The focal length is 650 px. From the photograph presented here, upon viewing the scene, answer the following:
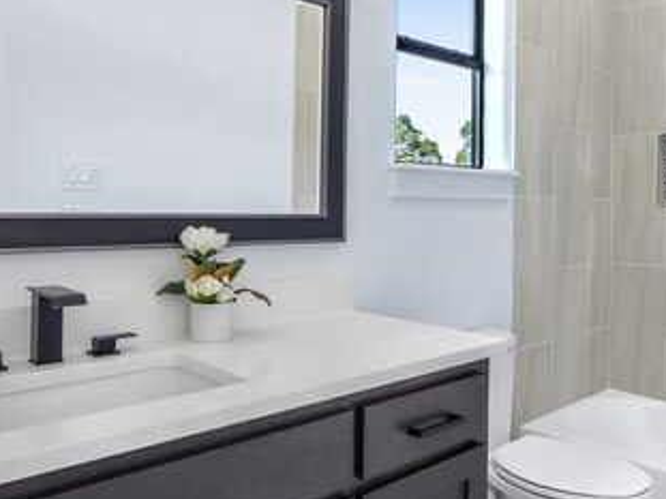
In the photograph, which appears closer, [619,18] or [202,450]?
[202,450]

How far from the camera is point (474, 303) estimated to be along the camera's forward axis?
228 centimetres

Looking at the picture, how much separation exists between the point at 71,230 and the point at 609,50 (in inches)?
97.6

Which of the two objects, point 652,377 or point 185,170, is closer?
point 185,170

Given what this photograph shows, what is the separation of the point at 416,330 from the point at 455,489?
1.18 feet

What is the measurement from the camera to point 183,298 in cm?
156

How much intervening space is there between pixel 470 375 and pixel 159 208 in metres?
0.79

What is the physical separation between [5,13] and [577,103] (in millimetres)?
2174

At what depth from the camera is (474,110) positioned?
2.43 m

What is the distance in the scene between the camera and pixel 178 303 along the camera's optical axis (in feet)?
5.09

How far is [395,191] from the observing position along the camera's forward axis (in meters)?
1.99

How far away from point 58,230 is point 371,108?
0.92 m

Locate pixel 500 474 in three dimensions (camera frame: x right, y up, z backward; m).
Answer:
(0.50, -0.66, -1.96)

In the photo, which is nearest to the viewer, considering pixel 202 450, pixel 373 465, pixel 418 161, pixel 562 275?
pixel 202 450

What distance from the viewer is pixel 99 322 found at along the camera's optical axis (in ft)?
4.73

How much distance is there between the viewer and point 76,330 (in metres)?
1.41

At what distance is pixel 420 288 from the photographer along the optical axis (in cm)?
211

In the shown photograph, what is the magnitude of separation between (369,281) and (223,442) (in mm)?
995

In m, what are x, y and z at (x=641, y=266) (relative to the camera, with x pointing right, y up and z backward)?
(1.40, -0.08, -2.84)

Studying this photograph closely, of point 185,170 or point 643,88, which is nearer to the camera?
point 185,170

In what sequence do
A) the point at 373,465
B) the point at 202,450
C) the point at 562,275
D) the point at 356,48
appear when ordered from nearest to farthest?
the point at 202,450 → the point at 373,465 → the point at 356,48 → the point at 562,275

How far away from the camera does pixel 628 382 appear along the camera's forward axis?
9.52 feet

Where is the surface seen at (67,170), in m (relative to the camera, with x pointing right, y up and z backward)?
(-0.54, 0.17, -1.41)
